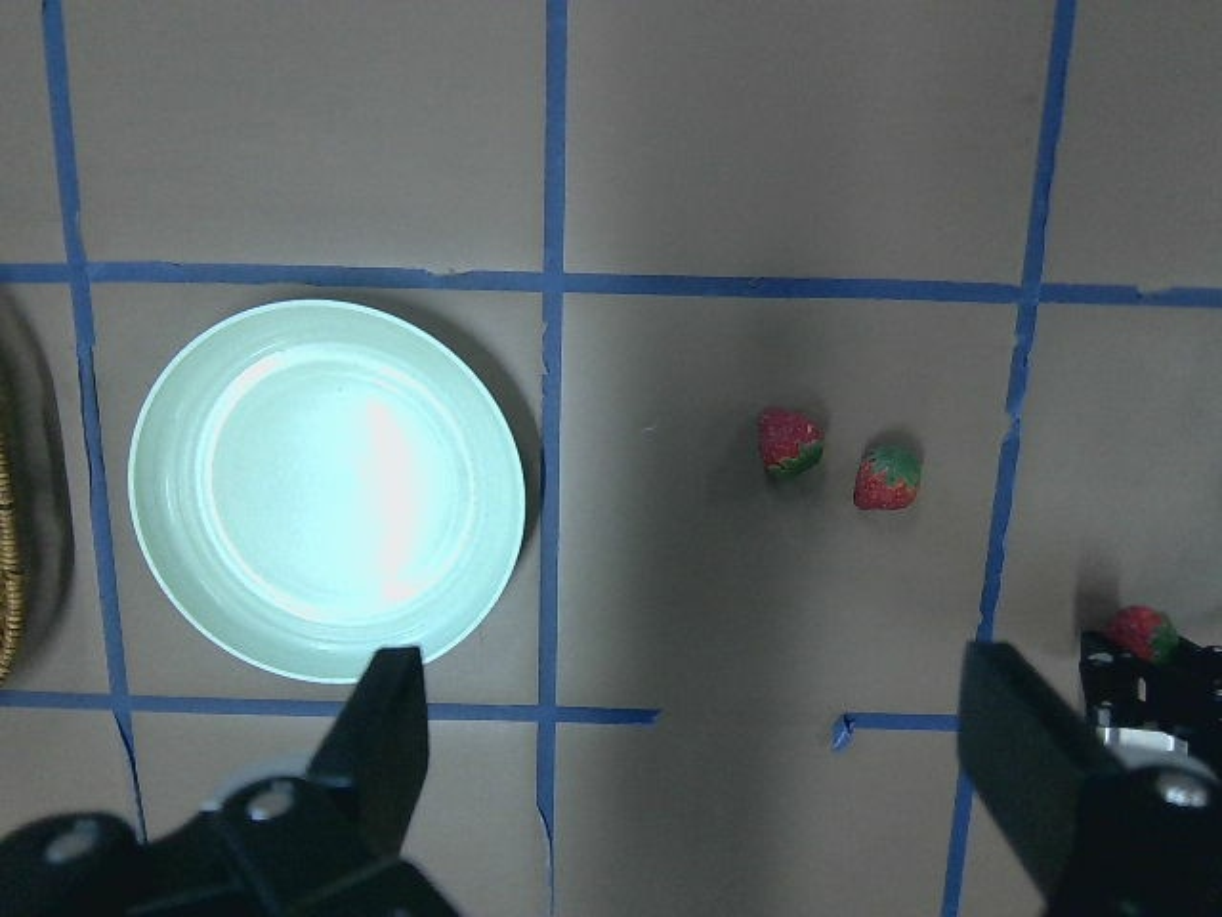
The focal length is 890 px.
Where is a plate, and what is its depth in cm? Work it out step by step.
Position in the image: (329, 495)
Opposite edges: (138, 539), (512, 438)
Apparent size = sqrt((512 - 138)^2 + (539 - 438)^2) = 387 px
True size: about 19.8 cm
Distance = focal length * true size / apparent size = 890 * 19.8 / 387 = 45.5 cm
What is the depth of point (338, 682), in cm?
47.2
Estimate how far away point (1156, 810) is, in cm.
9.8
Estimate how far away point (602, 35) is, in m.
0.42
